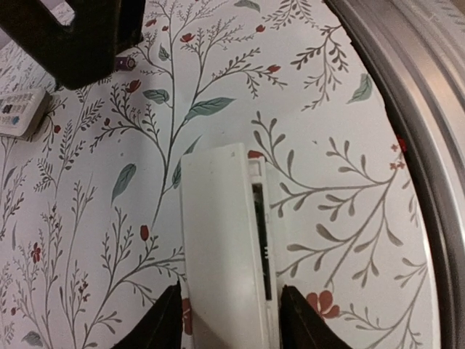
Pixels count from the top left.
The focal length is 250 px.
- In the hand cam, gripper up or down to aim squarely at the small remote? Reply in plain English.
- Should be up.
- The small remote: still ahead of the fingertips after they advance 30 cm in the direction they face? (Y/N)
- N
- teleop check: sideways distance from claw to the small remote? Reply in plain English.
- About 18.8 cm to the left, I think.
